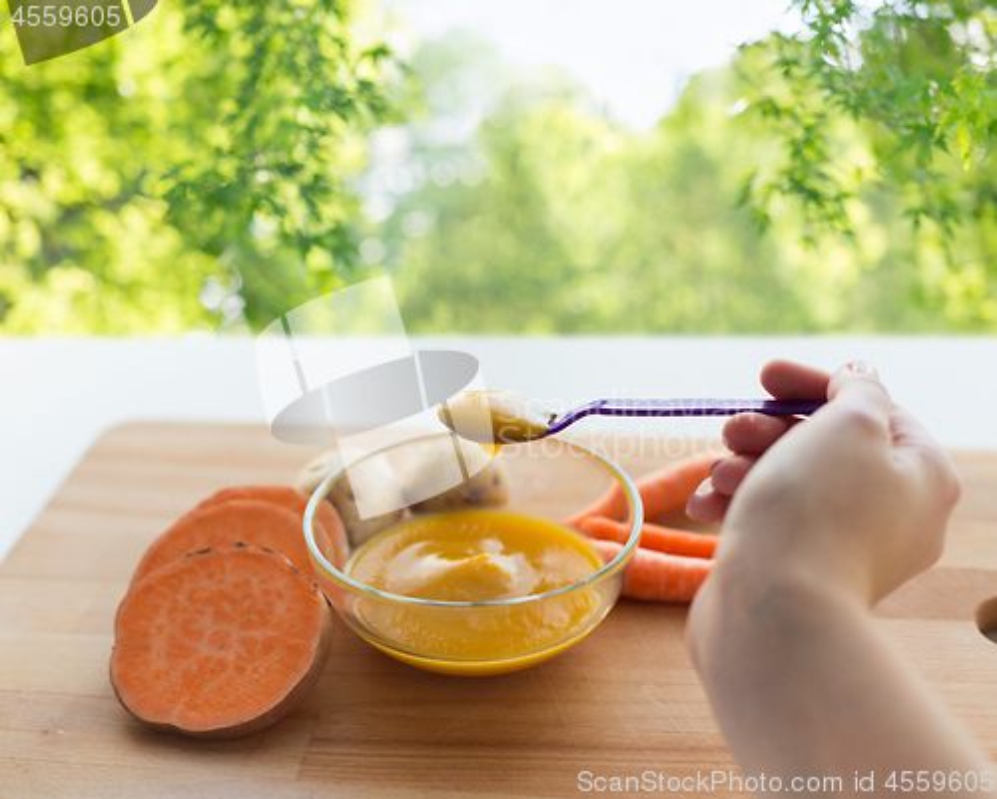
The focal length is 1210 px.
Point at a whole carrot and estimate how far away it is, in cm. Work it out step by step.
Pixel: (651, 491)
Edge pixels: (567, 525), (716, 459)
Apparent span = √((716 - 567)² + (525 - 459)²) = 163 px
Real span ≈ 6.8 cm
Distance = focal length × real span / apparent span = 1210 × 6.8 / 163 = 50.5 cm
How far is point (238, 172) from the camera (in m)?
0.645
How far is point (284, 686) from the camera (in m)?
0.384
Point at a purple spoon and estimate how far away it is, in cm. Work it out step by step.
Pixel: (547, 423)
Edge pixels: (439, 415), (822, 403)
Apparent span = √((822 - 439)² + (415 - 403)²) = 383 px
Real span ≈ 13.2 cm
Distance = focal length × real span / apparent span = 1210 × 13.2 / 383 = 41.7 cm
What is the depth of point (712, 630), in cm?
29.9
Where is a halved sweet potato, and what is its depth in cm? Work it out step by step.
Pixel: (220, 642)
Edge pixels: (112, 682), (328, 604)
Apparent span = √((328 - 112)² + (682 - 604)²) = 230 px
Real span ≈ 7.5 cm
Distance = focal length × real span / apparent span = 1210 × 7.5 / 230 = 39.5 cm
